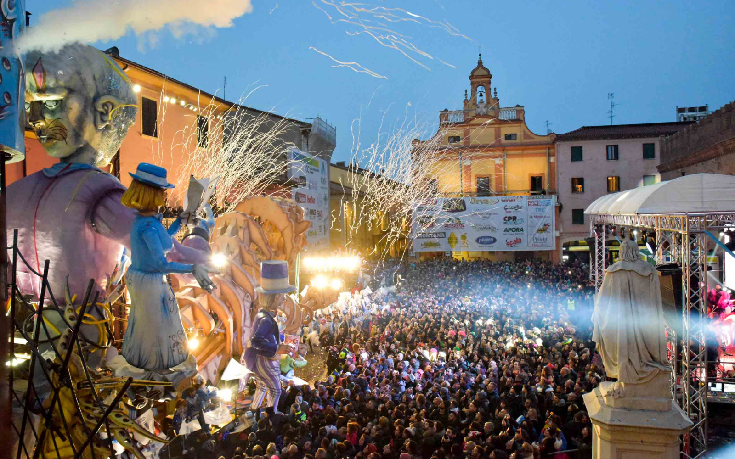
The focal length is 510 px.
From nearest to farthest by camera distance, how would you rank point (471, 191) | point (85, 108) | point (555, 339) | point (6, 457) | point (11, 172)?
point (6, 457)
point (85, 108)
point (11, 172)
point (555, 339)
point (471, 191)

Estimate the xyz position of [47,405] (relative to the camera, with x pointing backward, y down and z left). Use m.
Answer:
(-2.66, 0.92, 1.67)

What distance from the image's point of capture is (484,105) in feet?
109

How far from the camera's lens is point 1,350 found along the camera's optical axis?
1705 mm

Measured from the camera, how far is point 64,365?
234 cm

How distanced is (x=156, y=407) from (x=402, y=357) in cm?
642

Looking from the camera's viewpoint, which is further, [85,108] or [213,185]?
[213,185]

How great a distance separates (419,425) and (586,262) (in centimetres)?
2783

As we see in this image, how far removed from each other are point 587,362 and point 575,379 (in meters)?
1.00

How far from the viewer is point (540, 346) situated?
10.7 meters

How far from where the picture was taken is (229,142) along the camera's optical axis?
686 inches

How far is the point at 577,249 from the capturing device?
107 ft

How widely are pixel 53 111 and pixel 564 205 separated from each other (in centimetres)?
3257

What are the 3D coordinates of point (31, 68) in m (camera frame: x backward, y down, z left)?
(-3.40, -1.07, 2.24)

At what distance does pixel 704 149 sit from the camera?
1873 centimetres

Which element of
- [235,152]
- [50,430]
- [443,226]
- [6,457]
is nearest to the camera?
[6,457]

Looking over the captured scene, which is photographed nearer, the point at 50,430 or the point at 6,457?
the point at 6,457

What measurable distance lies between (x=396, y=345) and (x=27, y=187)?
8.24m

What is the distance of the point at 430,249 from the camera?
2747 cm

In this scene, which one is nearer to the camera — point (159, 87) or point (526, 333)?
point (526, 333)

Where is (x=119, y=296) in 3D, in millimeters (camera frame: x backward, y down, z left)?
(-3965, 519, 1928)

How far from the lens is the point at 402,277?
23469 mm

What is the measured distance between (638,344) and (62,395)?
424 cm
